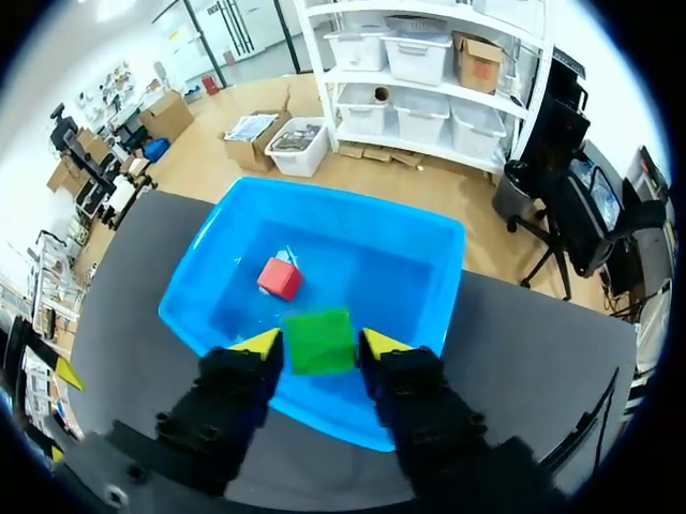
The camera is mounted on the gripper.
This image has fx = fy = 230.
> Find the distance between point x=147, y=182 and the camera. Report lengths in inches. Number only.
63.5
> Estimate the camera's range to the blue box near x=447, y=280. Report lengths in inches. Number only.
5.2
> So how far away from us is the red cube near x=278, y=277 in this picture? Report lengths in inches. Number only.
7.9
> Compared with the green cube near x=318, y=338, is point x=318, y=304 farther from the camera? (yes/no)
yes
> Check whether the distance from the camera to point x=442, y=182 is below 30 inches. (yes/no)
no
> distance from camera to point x=322, y=178? Report lengths in inches. Number only.
52.1
